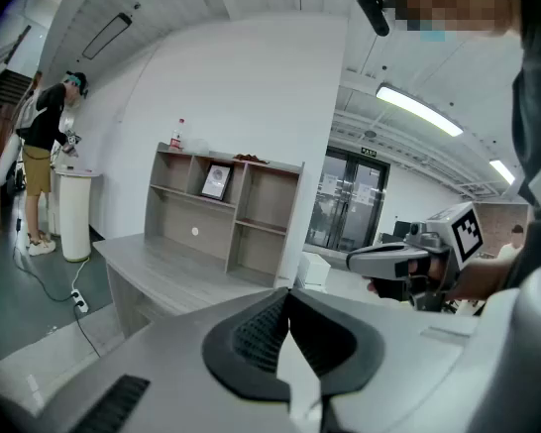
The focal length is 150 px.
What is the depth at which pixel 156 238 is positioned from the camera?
2.944 ft

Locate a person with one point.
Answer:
[39,156]

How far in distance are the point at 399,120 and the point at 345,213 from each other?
218.7 cm

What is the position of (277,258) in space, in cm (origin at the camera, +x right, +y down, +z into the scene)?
(4.0, 23.5, 82.4)

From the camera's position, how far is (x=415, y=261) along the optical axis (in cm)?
12.3

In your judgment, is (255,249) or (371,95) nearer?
(255,249)

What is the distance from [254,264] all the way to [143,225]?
3.014ft

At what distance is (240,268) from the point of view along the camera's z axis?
0.824 metres

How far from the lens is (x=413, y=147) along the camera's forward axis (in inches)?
77.53

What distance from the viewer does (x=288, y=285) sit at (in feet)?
2.506

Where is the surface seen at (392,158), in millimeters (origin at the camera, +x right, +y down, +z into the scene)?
(2762, -1352, 2654)

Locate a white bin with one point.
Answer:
(72, 214)

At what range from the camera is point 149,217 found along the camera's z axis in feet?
2.835

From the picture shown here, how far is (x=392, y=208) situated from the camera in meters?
3.011

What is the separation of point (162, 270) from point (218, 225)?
39.1 cm

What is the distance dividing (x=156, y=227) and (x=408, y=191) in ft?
15.646

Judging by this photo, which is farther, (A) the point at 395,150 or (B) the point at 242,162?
(A) the point at 395,150

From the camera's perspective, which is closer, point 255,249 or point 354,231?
point 255,249

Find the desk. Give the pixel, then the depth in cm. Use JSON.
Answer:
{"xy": [158, 268], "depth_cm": 60.4}

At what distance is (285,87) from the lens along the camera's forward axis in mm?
754
